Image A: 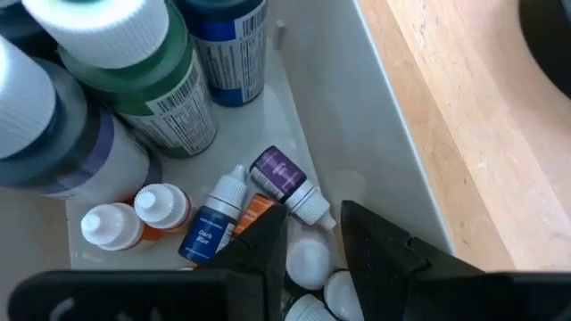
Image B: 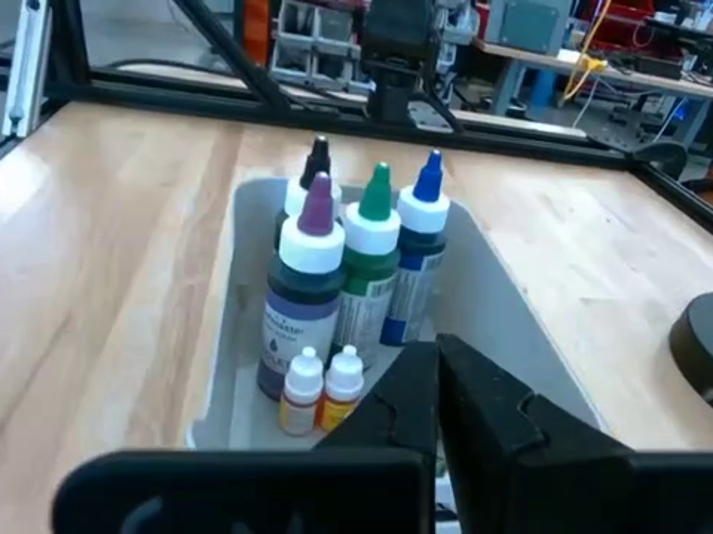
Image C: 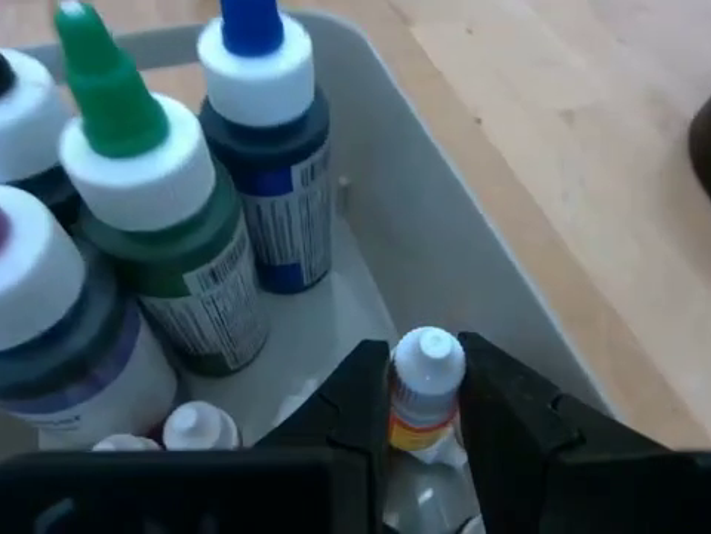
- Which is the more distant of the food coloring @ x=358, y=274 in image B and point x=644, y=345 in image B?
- Point x=644, y=345 in image B.
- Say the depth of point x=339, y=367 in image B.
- Approximately 21.9 cm.
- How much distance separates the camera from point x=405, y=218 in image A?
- Approximately 9.0 cm.
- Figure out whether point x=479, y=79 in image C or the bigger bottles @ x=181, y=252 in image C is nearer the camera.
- The bigger bottles @ x=181, y=252 in image C.
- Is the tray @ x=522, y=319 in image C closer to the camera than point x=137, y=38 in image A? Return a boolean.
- False
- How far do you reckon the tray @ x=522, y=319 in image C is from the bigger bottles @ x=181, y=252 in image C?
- Approximately 7.8 cm.
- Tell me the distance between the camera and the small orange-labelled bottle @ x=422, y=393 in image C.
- Approximately 9.1 cm.
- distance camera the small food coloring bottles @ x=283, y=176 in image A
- Approximately 12.7 cm.
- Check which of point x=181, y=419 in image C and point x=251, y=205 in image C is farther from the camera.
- Point x=251, y=205 in image C.
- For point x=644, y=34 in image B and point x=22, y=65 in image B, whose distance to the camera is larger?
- Point x=644, y=34 in image B.
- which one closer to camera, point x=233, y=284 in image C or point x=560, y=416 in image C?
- Point x=560, y=416 in image C.
